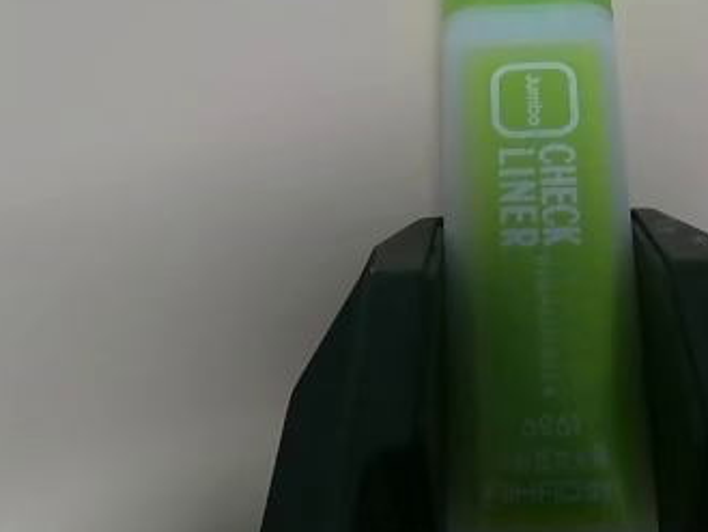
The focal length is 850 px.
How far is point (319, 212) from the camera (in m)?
0.119
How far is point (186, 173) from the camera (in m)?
0.121
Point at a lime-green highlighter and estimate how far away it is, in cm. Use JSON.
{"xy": [547, 421], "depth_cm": 10.2}
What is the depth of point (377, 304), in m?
0.094
